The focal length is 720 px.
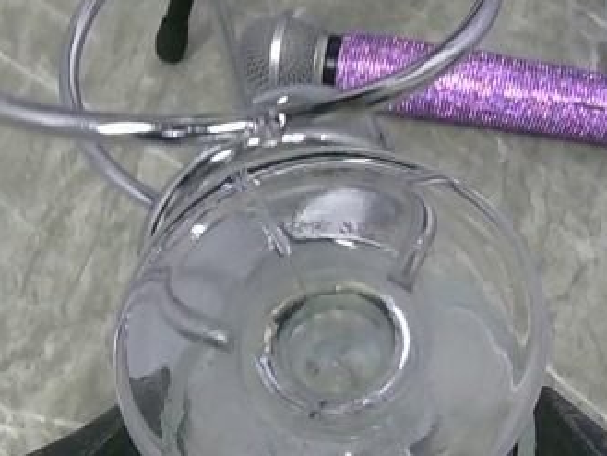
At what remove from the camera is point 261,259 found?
0.104m

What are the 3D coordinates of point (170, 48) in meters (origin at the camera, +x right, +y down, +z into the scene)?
(-0.078, -0.106, 0.460)

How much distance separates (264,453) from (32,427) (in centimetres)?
29.8

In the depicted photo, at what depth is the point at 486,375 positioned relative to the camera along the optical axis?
9.4 cm

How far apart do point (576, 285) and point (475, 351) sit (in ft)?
0.967

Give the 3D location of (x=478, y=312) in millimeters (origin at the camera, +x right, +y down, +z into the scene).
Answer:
(24, 12, 98)

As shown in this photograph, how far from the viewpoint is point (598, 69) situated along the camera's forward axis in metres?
0.439

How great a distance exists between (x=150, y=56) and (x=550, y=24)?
0.827 feet

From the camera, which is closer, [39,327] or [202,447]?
[202,447]

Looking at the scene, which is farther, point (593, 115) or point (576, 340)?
point (593, 115)

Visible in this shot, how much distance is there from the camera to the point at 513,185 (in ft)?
1.314

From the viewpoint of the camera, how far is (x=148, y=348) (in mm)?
99

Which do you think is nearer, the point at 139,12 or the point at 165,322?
the point at 165,322

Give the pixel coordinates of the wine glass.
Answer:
(331, 355)

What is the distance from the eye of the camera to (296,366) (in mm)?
97

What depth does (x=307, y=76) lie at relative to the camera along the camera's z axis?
16.25 inches

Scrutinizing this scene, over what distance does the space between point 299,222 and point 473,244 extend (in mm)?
25

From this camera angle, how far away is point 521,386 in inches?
3.65
